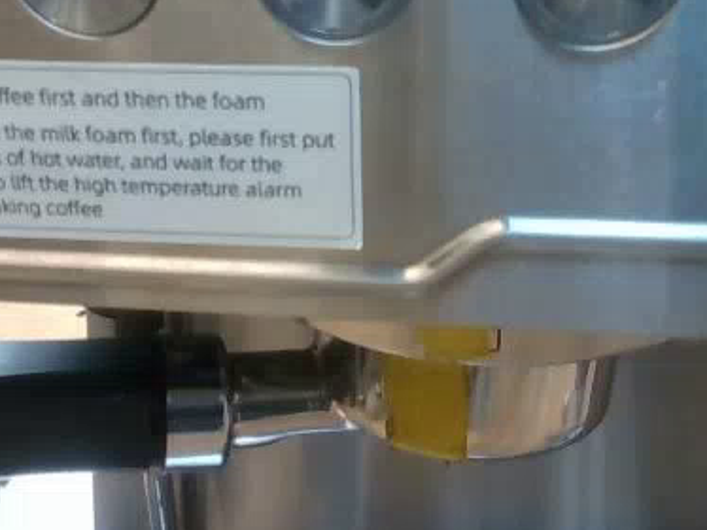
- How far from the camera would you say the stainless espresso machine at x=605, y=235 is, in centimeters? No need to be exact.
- That's 15 centimeters.
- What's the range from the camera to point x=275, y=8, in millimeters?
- It's 142 millimeters away.
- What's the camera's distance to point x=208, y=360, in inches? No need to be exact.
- Maybe 9 inches.
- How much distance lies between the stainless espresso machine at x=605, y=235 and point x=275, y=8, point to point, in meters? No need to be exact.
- About 0.05 meters.
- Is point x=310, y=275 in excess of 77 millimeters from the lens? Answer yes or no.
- Yes.
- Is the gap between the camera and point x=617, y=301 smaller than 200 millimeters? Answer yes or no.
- Yes.
